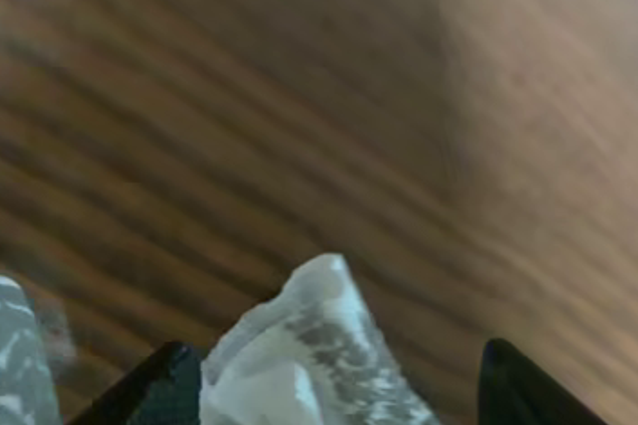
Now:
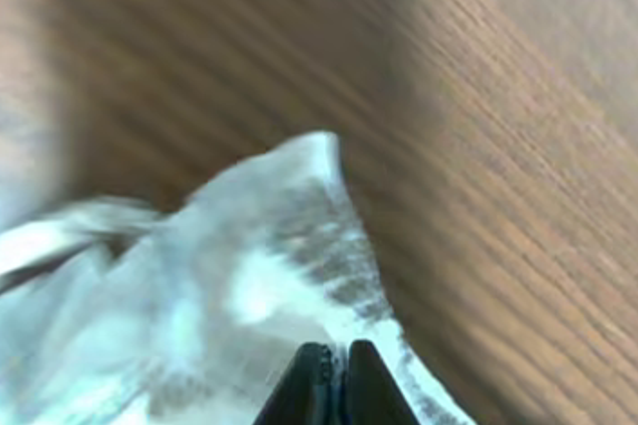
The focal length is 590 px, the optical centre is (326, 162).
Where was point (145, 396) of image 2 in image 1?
out of view
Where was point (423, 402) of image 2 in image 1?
out of view
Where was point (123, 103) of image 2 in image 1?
[119, 250]
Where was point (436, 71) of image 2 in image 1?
[528, 154]
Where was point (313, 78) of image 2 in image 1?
[373, 184]
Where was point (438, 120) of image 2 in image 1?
[533, 217]
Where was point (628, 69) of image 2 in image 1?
out of view
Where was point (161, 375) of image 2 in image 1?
out of view
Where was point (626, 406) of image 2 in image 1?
out of view
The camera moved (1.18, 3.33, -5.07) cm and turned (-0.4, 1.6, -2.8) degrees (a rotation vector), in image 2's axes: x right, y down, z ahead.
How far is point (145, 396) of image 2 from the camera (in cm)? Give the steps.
Match in image 1: out of view, so can't triangulate
Depth: about 17.8 cm
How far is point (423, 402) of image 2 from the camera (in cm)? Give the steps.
Match in image 1: out of view, so can't triangulate
Depth: about 23.0 cm
